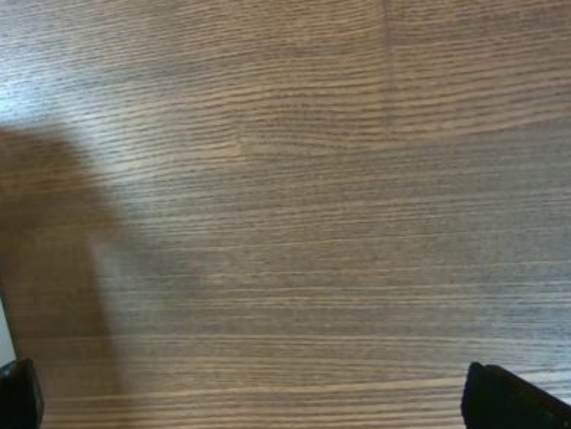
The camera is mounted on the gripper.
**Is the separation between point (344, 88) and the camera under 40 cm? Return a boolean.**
True

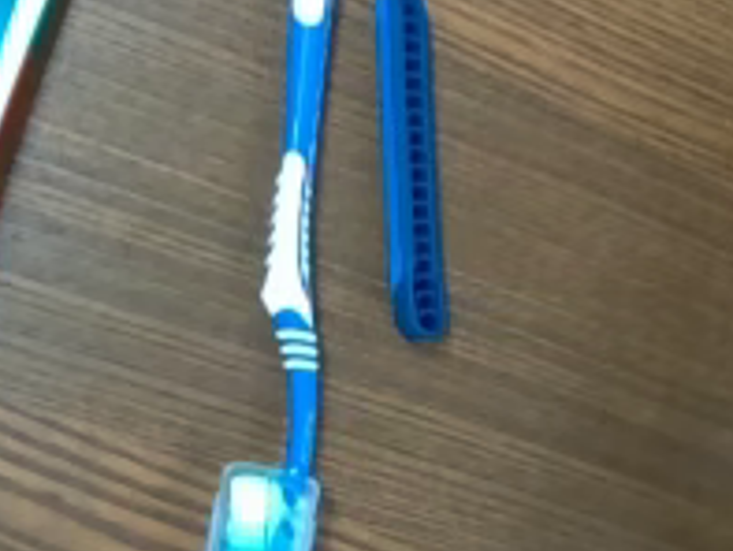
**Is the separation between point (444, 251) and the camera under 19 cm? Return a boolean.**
False

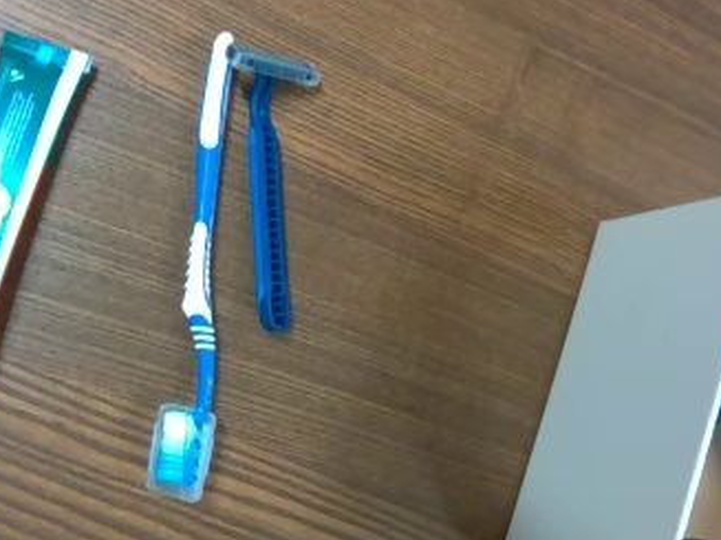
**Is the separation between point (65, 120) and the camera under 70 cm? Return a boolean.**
True

